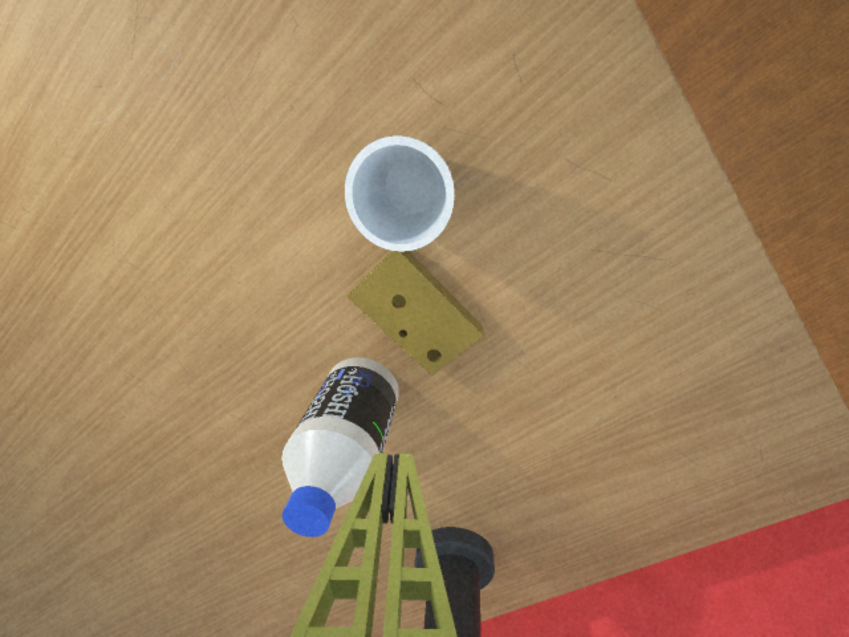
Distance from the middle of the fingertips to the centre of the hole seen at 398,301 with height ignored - 4.8 cm
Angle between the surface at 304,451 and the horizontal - 52°
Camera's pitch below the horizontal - 65°
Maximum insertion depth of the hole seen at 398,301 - 0.5 cm
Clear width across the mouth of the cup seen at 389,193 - 5.7 cm
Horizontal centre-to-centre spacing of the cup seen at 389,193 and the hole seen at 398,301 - 8.5 cm
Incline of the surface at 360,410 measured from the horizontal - 90°
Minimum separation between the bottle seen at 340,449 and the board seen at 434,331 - 3.5 cm
